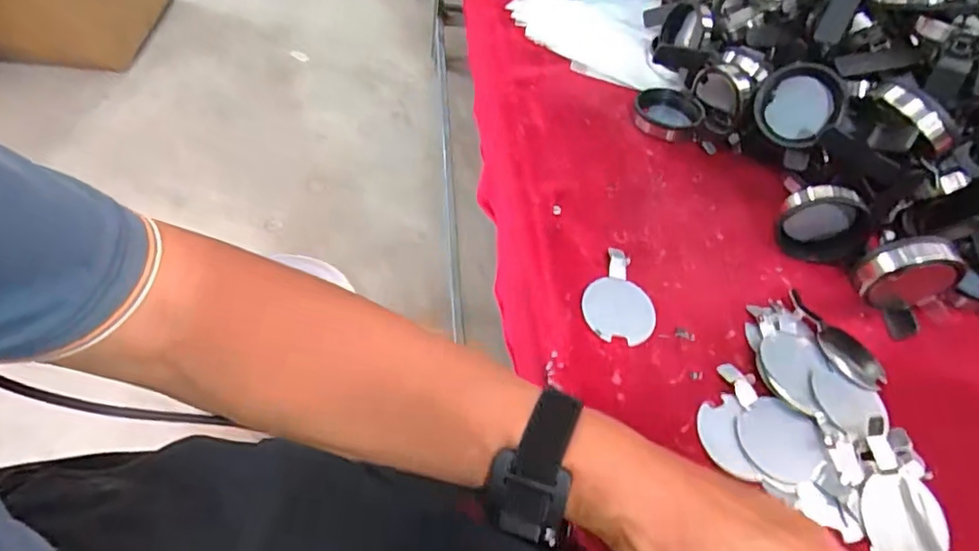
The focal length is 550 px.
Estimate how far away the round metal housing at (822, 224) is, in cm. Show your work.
Edges: (776, 224), (870, 224)
Actual size ≈ 7.7 cm
Size in the image = 870 − 776 = 94 px
Depth = focal length × actual size / size in the image = 550 × 7.7 / 94 = 45.1 cm
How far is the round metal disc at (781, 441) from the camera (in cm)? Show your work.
Edges: (745, 408), (810, 477)
Actual size ≈ 6.2 cm
Size in the image = √((810 − 745)² + (477 − 408)²) = 95 px
Depth = focal length × actual size / size in the image = 550 × 6.2 / 95 = 35.9 cm
